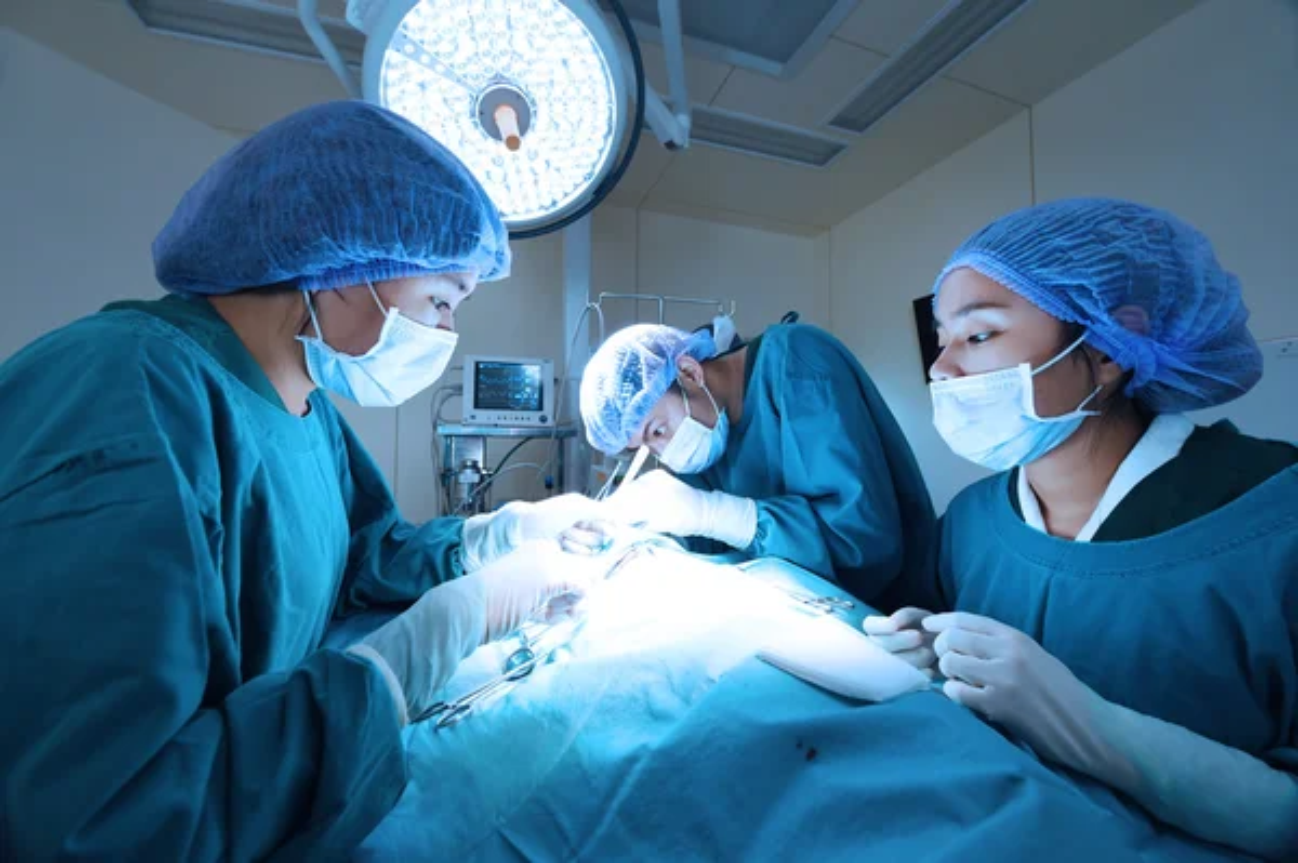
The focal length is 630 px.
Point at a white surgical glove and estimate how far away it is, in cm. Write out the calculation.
Location: (468, 621)
Edge pixels: (381, 671), (572, 559)
Apparent span = √((572 - 381)² + (671 - 559)²) = 221 px
Actual span ≈ 19.6 cm
Depth = focal length · actual span / apparent span = 630 · 19.6 / 221 = 55.9 cm
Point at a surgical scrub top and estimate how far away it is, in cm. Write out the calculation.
Location: (1156, 589)
Edge pixels: (944, 537), (1294, 623)
Apparent span = √((1294 - 944)² + (623 - 537)²) = 360 px
Actual span ≈ 30.2 cm
Depth = focal length · actual span / apparent span = 630 · 30.2 / 360 = 52.9 cm
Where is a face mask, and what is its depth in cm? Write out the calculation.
Location: (1002, 416)
Edge pixels: (933, 418), (1097, 414)
Apparent span = √((1097 - 933)² + (418 - 414)²) = 164 px
Actual span ≈ 16.4 cm
Depth = focal length · actual span / apparent span = 630 · 16.4 / 164 = 63.0 cm
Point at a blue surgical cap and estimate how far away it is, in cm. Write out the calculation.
Location: (332, 210)
Edge pixels: (163, 228), (487, 197)
Apparent span = √((487 - 163)² + (228 - 197)²) = 325 px
Actual span ≈ 26.6 cm
Depth = focal length · actual span / apparent span = 630 · 26.6 / 325 = 51.6 cm
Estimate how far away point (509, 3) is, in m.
0.526
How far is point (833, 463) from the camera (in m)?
0.786
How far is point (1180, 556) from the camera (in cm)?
52.6
